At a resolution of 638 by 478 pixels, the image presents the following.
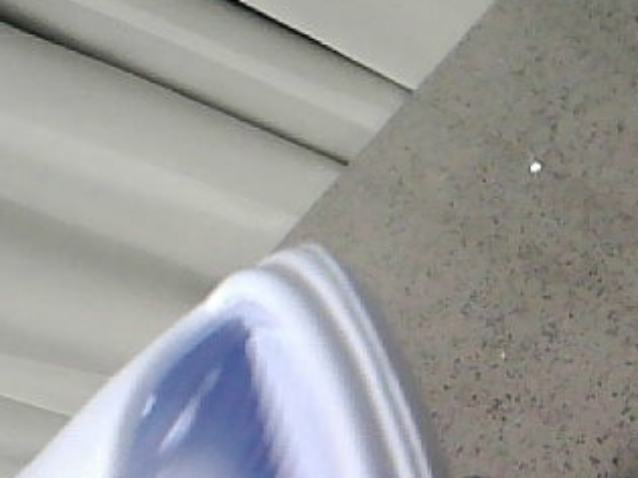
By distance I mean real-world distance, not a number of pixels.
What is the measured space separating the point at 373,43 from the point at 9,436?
0.518m

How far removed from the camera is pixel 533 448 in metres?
0.401

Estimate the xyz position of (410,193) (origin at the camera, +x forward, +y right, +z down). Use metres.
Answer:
(0.573, 0.053, -0.026)

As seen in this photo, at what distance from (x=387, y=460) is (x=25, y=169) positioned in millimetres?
615

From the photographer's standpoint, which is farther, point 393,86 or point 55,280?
point 55,280

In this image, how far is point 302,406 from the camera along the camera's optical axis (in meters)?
0.155

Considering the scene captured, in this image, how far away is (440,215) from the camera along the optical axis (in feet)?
1.757

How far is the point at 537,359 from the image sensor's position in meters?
0.420

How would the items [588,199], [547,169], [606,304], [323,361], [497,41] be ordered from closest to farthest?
[323,361] < [606,304] < [588,199] < [547,169] < [497,41]

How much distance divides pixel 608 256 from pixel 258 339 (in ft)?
0.903

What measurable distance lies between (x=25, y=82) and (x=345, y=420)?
549 mm

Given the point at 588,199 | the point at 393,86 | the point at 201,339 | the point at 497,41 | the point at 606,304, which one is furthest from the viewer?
the point at 393,86

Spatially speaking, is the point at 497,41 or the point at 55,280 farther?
the point at 55,280

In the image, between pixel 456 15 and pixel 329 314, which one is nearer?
pixel 329 314

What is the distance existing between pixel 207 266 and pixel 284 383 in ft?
1.993

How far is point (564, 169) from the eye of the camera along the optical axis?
1.490ft

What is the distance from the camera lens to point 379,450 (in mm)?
106

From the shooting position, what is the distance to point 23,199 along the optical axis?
2.353 feet

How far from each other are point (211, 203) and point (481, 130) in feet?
0.757

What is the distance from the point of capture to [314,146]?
0.668 m

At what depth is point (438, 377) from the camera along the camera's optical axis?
0.481 meters

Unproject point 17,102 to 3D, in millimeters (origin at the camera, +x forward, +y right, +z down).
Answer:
(625, -180, -81)

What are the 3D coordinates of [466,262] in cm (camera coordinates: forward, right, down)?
(49.7, 7.5, 1.2)
